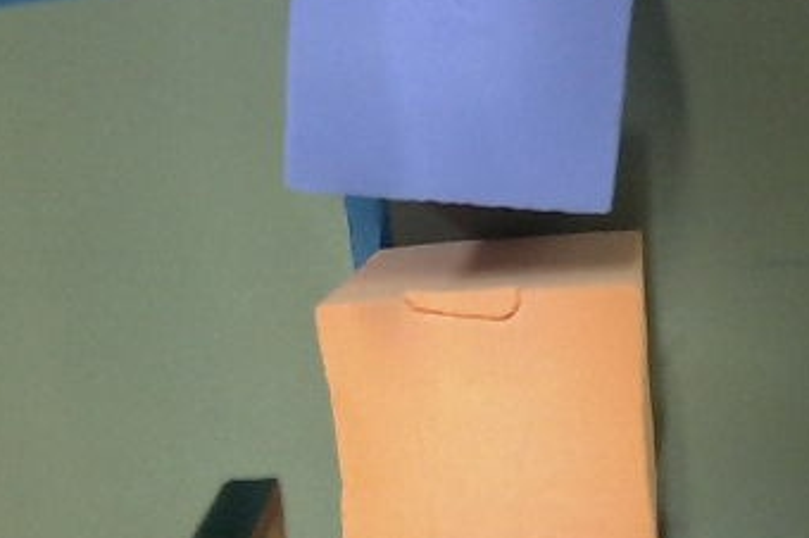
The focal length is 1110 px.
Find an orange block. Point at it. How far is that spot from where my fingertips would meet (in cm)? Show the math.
Where the fingertips would meet: at (618, 497), depth ≈ 15.9 cm
Orange block: at (484, 363), depth ≈ 19.4 cm
Ahead = object depth - fingertip depth = 19.4 - 15.9 = 3.5 cm
Right of the fingertips ≈ -2.1 cm
Down from the fingertips ≈ -1.5 cm
Straight-line distance = sqrt(ahead^2 + right^2 + down^2) = sqrt(3.5^2 + (-2.1)^2 + (-1.5)^2) = 4.3 cm
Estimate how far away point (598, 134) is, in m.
0.180
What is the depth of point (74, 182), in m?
0.256
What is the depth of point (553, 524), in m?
0.200
